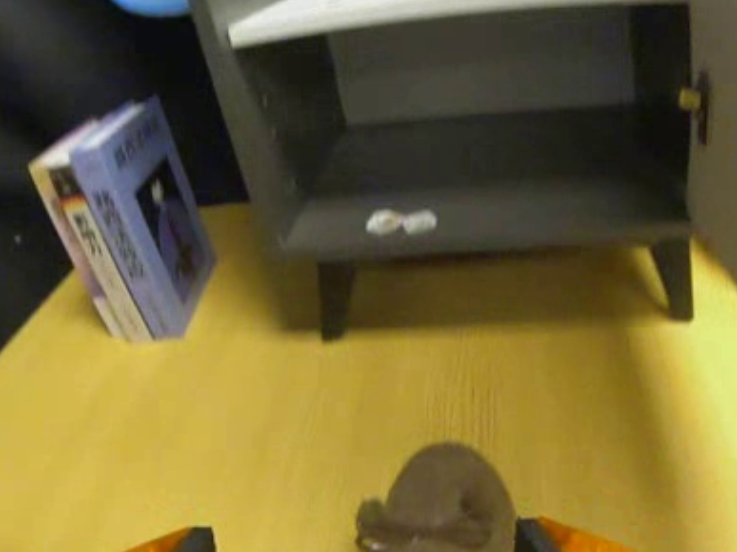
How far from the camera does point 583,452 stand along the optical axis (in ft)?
1.385

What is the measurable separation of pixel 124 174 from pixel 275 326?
0.757 ft

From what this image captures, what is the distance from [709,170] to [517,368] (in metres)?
0.243

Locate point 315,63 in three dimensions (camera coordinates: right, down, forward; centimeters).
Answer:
(-5.5, -25.4, 61.4)

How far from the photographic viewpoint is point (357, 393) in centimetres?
52.3

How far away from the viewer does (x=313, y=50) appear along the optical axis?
607mm

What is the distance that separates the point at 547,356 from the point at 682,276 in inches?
5.73

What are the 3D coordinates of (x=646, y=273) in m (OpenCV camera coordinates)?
(0.279, -0.003, 0.585)

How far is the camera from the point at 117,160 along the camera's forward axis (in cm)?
55.1

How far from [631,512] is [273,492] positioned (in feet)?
0.856

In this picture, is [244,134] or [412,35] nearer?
[244,134]

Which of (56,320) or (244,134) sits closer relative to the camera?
(244,134)

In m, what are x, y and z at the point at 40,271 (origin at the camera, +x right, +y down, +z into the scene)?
(-0.576, -0.010, 0.994)

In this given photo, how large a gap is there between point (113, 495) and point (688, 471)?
1.472 ft

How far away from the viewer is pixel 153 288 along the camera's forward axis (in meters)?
0.608

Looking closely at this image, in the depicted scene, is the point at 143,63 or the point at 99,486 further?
the point at 143,63

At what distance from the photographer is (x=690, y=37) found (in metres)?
0.368

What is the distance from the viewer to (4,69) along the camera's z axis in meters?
0.772

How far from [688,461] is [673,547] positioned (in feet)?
0.265

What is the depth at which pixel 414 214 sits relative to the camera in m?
0.517

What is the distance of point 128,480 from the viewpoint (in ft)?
1.554
